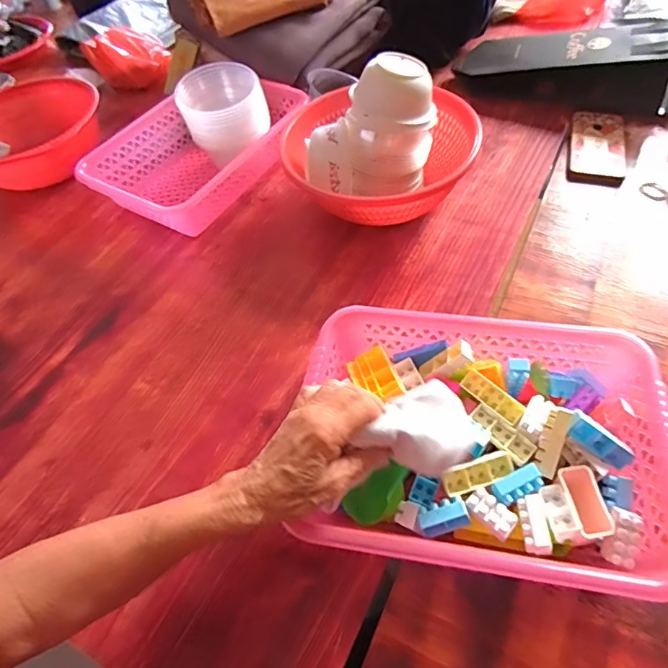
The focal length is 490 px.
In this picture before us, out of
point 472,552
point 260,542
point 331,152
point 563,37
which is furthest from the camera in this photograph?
point 563,37

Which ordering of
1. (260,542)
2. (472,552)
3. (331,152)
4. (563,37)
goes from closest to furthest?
(472,552)
(260,542)
(331,152)
(563,37)

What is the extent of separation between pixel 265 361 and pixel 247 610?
0.240 metres

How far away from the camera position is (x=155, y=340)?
60.3 centimetres

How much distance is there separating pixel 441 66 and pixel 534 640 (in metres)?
0.860

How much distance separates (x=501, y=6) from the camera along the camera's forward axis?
93.0cm

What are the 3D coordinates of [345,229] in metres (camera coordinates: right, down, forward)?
(0.017, -0.144, 0.658)

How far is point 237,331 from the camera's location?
1.934ft

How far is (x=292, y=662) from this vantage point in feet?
1.327

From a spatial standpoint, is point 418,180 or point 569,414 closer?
point 569,414

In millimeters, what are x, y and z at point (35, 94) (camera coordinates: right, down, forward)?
(-530, -430, 881)

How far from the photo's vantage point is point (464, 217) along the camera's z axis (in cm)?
64.0

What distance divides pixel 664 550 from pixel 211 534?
32.4 cm

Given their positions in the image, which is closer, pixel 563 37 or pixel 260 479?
pixel 260 479

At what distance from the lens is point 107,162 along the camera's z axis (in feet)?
2.392

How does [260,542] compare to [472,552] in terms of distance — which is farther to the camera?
[260,542]

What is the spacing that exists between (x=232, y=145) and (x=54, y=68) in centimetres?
72.0

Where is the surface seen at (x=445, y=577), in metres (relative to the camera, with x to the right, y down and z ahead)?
(0.095, 0.203, 0.416)

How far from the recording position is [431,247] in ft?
2.029

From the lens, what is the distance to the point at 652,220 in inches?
23.84

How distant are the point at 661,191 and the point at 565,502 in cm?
47.7

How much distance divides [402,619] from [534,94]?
0.770 meters

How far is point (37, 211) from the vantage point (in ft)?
2.561
